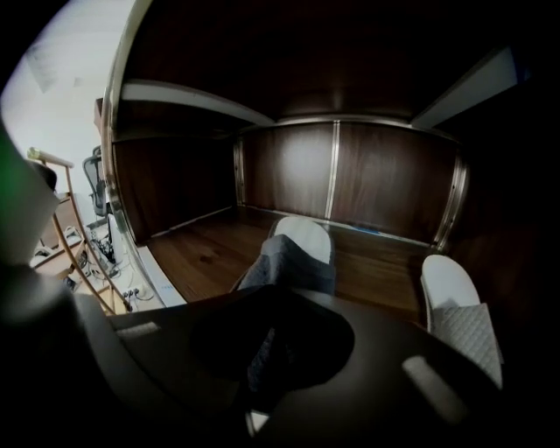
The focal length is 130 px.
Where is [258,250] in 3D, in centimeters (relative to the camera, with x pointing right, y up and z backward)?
(-3.7, -6.0, -25.3)

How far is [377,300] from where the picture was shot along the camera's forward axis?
0.14 metres

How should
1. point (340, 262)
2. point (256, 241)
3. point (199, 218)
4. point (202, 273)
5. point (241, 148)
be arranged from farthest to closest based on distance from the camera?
1. point (241, 148)
2. point (199, 218)
3. point (256, 241)
4. point (340, 262)
5. point (202, 273)

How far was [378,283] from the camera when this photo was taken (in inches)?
6.46

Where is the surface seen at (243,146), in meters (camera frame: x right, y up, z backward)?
(-0.130, 0.285, -0.461)

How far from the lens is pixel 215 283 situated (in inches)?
6.82

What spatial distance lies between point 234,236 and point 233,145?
38.4cm

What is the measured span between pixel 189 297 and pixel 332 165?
418 millimetres

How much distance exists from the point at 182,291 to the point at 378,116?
1.690 feet

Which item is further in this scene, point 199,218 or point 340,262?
point 199,218

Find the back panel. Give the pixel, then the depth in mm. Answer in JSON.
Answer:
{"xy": [332, 171], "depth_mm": 338}

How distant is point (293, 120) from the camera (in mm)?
325

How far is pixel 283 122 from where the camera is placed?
1.119 ft

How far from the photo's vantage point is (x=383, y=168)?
10.54 inches

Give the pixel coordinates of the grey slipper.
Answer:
[294,255]

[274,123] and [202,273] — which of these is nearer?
[202,273]

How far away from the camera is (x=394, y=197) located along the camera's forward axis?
0.28m

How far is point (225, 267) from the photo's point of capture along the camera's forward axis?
20.5cm

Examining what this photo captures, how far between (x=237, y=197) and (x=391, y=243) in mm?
550
